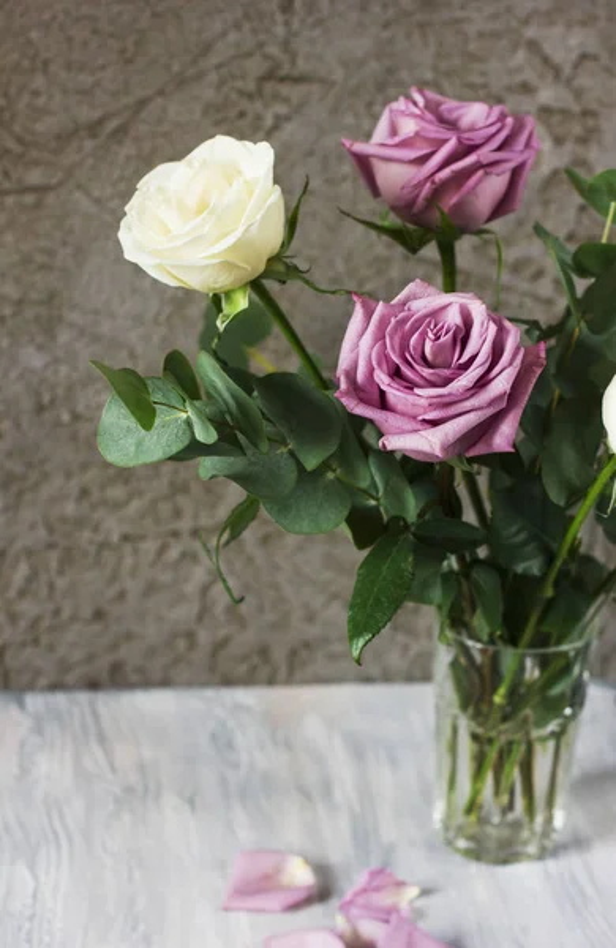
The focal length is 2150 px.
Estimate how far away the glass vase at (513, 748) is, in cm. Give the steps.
Opposite edges: (508, 649), (508, 863)
Physical size ≈ 10.7 cm
Apparent size = 863 - 649 = 214 px
Distance = focal length · physical size / apparent size = 2150 · 10.7 / 214 = 107.5 cm
